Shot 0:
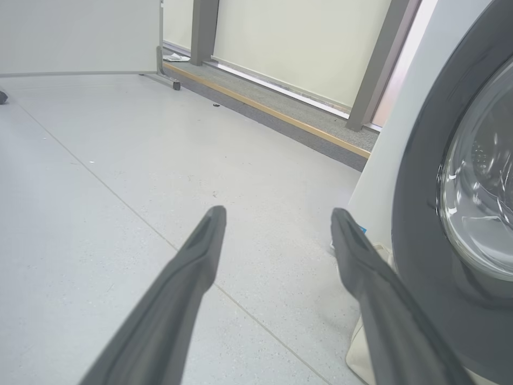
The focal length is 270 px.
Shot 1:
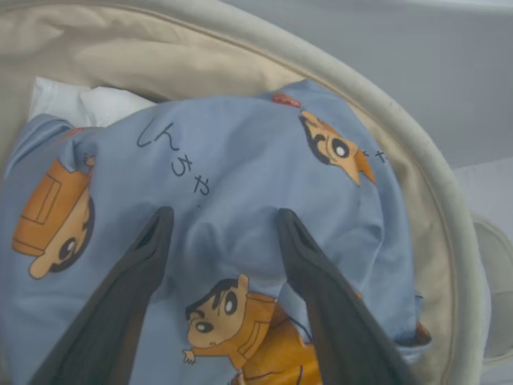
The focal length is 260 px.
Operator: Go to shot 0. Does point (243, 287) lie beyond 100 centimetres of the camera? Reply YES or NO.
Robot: NO.
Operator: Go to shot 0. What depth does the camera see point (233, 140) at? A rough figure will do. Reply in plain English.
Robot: Its depth is about 129 centimetres.
